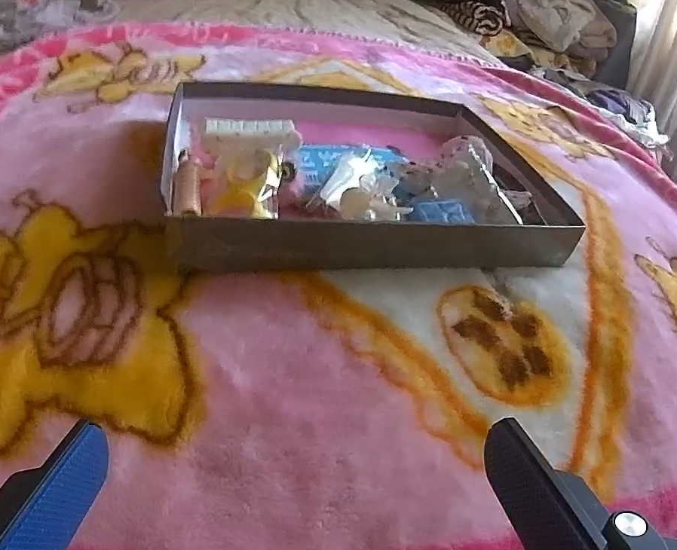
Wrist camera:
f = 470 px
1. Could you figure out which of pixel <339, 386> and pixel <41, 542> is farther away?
Pixel <339, 386>.
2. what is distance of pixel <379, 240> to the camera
27.5 centimeters.
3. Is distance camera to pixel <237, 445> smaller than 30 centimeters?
Yes.
